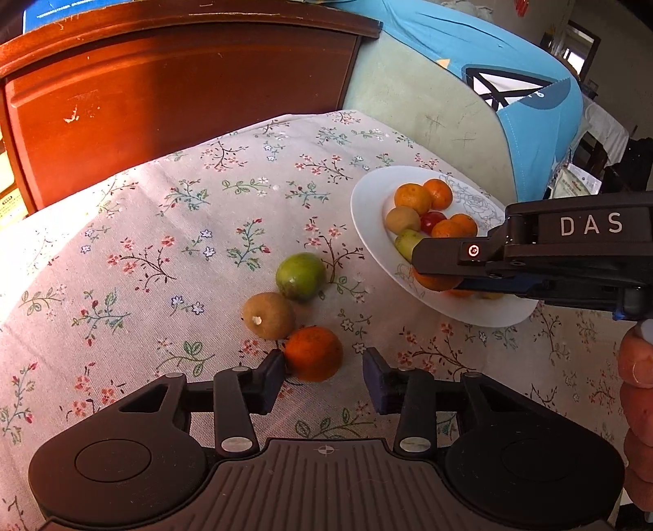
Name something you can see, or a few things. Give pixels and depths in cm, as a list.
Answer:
- tabletop (172, 253): 19.5 cm
- fuzzy kiwi (268, 315): 16.1 cm

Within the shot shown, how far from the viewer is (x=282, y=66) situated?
11.67 inches

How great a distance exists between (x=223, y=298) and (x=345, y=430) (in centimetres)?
10.9

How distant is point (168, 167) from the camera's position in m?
0.252

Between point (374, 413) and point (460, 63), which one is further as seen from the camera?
point (460, 63)

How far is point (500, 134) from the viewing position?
0.975 ft

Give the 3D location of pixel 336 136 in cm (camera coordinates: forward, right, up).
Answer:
(35.2, 1.2, 18.3)

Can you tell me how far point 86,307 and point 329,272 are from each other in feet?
0.569

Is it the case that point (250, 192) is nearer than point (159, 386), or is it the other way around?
point (159, 386)

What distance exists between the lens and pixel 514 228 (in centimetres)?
8.1

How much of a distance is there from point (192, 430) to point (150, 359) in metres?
0.048

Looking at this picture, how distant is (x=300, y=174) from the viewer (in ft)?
0.953

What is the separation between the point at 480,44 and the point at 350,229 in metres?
0.296

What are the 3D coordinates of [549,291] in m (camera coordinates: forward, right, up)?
(0.133, 0.119, -0.005)

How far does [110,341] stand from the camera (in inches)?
5.74

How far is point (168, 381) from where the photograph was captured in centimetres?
8.7

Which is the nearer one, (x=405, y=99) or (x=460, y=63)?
(x=460, y=63)

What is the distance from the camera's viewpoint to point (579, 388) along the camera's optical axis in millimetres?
200
